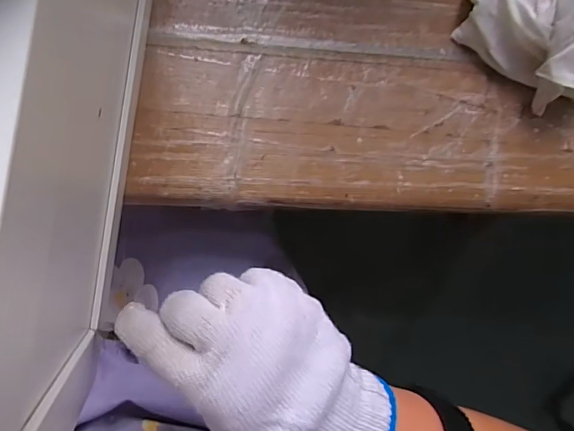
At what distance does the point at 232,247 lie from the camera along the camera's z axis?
394mm

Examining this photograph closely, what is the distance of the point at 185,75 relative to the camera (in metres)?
0.297

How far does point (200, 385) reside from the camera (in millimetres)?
210

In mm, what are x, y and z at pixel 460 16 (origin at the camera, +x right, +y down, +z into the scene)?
(125, -146, 339)

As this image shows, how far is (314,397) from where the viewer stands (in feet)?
0.725

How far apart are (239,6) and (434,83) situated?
0.149 metres

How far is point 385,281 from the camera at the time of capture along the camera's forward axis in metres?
1.292

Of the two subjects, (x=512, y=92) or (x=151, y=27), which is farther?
(x=512, y=92)

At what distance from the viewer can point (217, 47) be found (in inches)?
11.88

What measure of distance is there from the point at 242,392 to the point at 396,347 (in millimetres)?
1140

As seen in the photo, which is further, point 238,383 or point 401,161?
point 401,161

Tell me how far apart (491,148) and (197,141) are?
0.698 feet

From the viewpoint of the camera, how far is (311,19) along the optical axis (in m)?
0.317

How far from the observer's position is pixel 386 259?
50.81 inches

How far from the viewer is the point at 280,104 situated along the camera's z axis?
12.26 inches

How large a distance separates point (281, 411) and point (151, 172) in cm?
16.4

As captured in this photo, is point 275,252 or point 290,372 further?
point 275,252

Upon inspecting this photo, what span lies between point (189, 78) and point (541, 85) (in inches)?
9.71

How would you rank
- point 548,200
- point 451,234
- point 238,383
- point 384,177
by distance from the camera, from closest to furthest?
point 238,383
point 384,177
point 548,200
point 451,234

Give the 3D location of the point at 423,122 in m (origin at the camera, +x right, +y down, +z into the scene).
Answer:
(0.097, -0.068, 0.336)

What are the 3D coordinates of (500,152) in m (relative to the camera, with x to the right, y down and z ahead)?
(0.155, -0.048, 0.348)

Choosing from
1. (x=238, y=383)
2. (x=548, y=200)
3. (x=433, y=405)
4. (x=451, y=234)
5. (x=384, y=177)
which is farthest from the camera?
(x=451, y=234)

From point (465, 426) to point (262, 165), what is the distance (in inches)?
7.67
